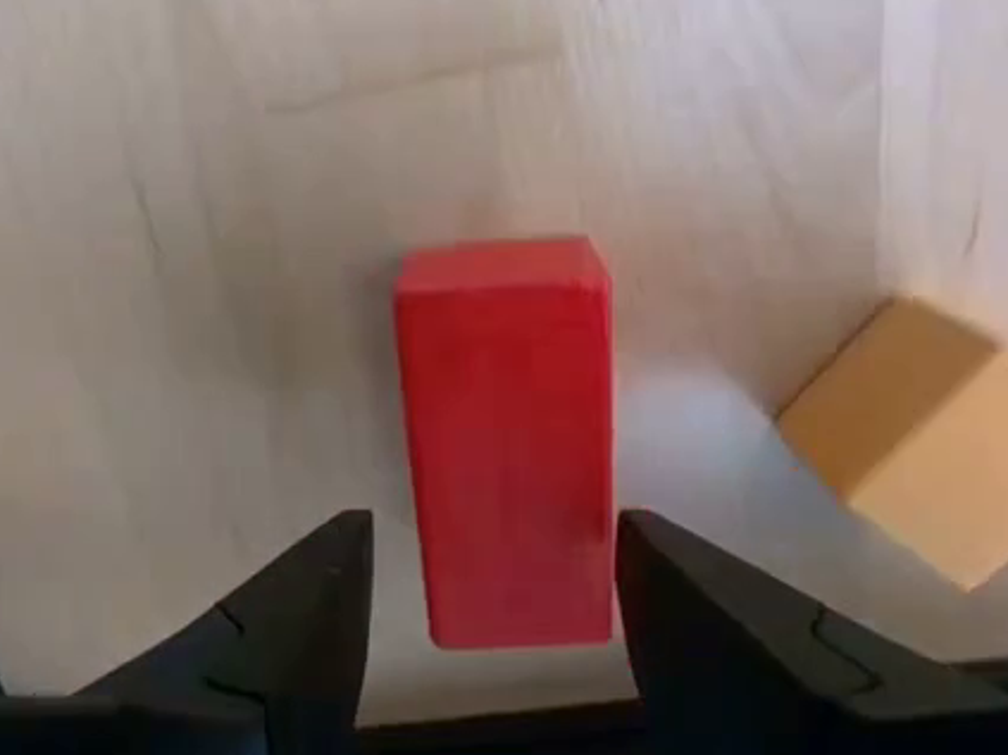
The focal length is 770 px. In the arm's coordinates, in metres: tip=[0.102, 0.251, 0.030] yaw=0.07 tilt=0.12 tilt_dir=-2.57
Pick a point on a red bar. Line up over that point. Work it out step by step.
Red bar: pixel (506, 439)
Going straight down, the gripper lands at: (496, 519)
Gap right in the picture ≈ 0.001 m
Gap up in the picture ≈ 0.013 m
Picture right, in the arm's axes = (cos(yaw), sin(yaw)) = (cos(0.07), sin(0.07)) = (0.998, 0.070)
Picture up, in the arm's axes = (-sin(yaw), cos(yaw)) = (-0.070, 0.998)
Move = gap right × picture right + gap up × picture up = 0.001 × (0.998, 0.070) + 0.013 × (-0.070, 0.998) = (0.000, 0.013) m
New position = tip + move = (0.102, 0.251) + (0.000, 0.013) = (0.102, 0.264) m
Distance to move = √(0.000² + 0.013²) = 0.013 m
Lined up before moving (within 0.02 m)? 0.013 < 0.02, so yes
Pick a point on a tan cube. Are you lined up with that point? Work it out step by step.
Tan cube: pixel (956, 439)
Going straight down, the gripper lands at: (496, 519)
Gap right in the picture ≈ 0.060 m
Gap up in the picture ≈ 0.016 m
Picture right, in the arm's axes = (cos(yaw), sin(yaw)) = (cos(0.07), sin(0.07)) = (0.998, 0.070)
Picture up, in the arm's axes = (-sin(yaw), cos(yaw)) = (-0.070, 0.998)
Move = gap right × picture right + gap up × picture up = 0.060 × (0.998, 0.070) + 0.016 × (-0.070, 0.998) = (0.059, 0.020) m
New position = tip + move = (0.102, 0.251) + (0.059, 0.020) = (0.161, 0.271) m
Distance to move = √(0.059² + 0.020²) = 0.062 m
Lined up (within 0.02 m)? 0.062 ≥ 0.02, so no
